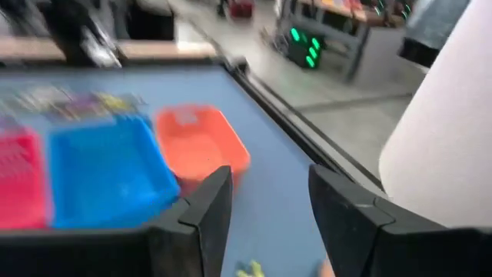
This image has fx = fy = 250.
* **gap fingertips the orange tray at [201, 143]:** 32.3 cm.
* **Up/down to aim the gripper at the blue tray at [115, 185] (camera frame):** Down.
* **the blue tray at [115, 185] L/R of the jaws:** Left.
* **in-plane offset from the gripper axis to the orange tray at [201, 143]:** 8.6 cm to the left, then 10.0 cm down.
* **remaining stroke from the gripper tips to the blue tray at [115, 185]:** 18.5 cm.
